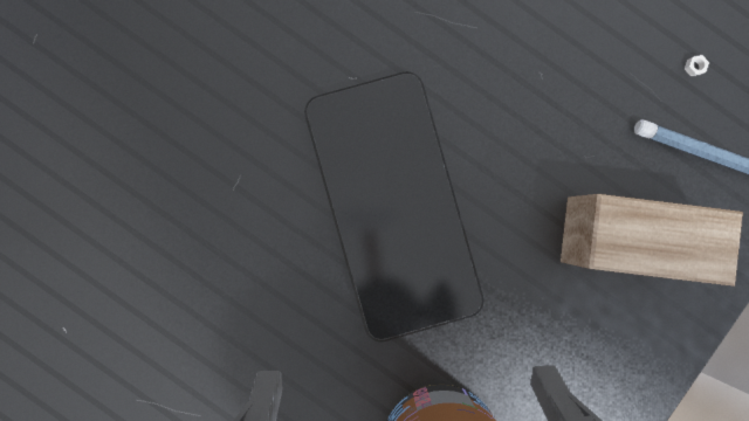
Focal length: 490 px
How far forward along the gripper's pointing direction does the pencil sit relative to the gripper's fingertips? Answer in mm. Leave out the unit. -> 132
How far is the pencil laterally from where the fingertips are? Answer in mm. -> right by 171
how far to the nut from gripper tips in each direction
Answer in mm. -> right by 181, up by 86 and forward by 155
